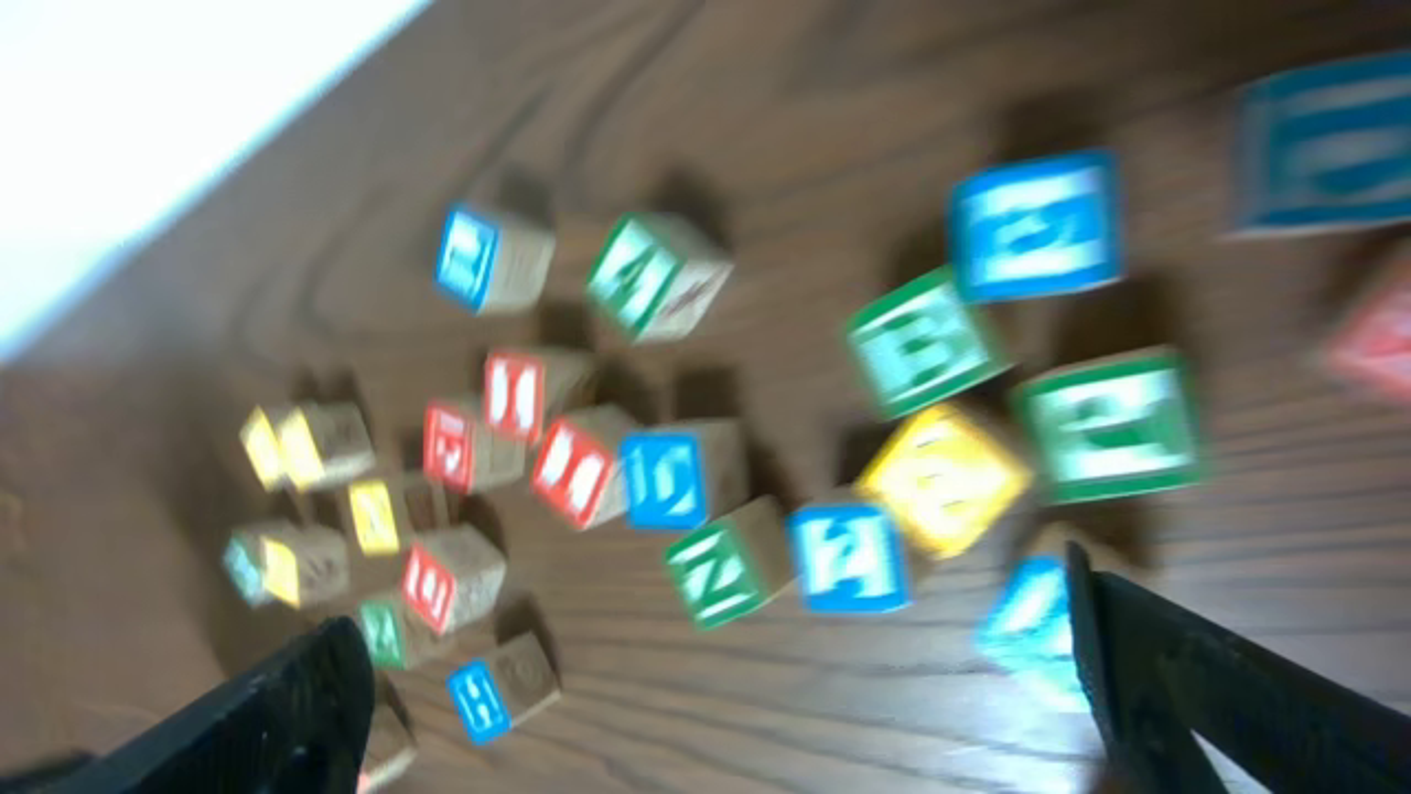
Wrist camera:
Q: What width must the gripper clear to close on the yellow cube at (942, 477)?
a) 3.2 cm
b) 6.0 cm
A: a) 3.2 cm
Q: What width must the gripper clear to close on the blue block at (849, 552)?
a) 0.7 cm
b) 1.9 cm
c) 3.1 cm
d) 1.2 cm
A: c) 3.1 cm
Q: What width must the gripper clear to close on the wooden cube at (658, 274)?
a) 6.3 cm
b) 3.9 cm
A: b) 3.9 cm
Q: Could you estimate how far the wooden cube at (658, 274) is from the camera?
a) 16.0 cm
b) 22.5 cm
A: b) 22.5 cm
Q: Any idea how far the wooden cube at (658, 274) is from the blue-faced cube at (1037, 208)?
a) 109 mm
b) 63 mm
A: a) 109 mm
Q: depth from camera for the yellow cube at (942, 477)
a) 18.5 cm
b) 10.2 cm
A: a) 18.5 cm
